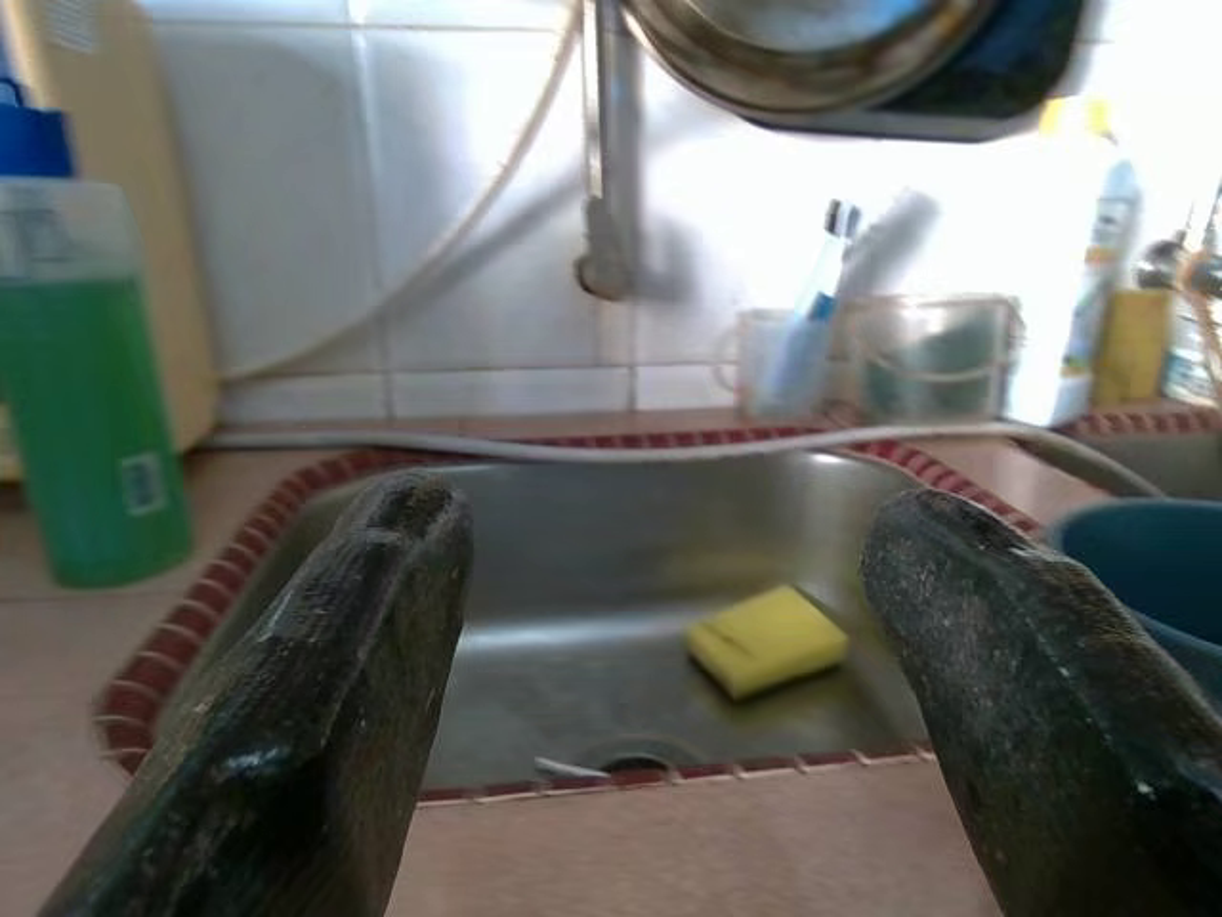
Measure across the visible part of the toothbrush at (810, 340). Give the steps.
Physical size ~ 15.1 cm
Endpoints: (782, 413), (860, 210)
Size in the image = sqrt((860 - 782)**2 + (413 - 210)**2) = 217 px
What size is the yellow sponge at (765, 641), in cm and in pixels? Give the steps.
Physical size ~ 9.6 cm
Endpoints: (700, 665), (826, 619)
Size in the image = sqrt((826 - 700)**2 + (665 - 619)**2) = 134 px
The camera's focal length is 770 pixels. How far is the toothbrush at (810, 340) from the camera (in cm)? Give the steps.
Distance from the camera = focal length * physical size / size in the image = 770 * 15.1 / 217 = 53.6 cm
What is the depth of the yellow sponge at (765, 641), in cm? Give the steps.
Distance from the camera = focal length * physical size / size in the image = 770 * 9.6 / 134 = 55.2 cm
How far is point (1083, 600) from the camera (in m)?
0.07
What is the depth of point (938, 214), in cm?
60.3
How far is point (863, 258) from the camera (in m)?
0.61
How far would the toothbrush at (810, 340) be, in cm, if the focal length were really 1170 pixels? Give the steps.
Distance from the camera = focal length * physical size / size in the image = 1170 * 15.1 / 217 = 81.4 cm
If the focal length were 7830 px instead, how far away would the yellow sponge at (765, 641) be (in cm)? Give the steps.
Distance from the camera = focal length * physical size / size in the image = 7830 * 9.6 / 134 = 561.0 cm
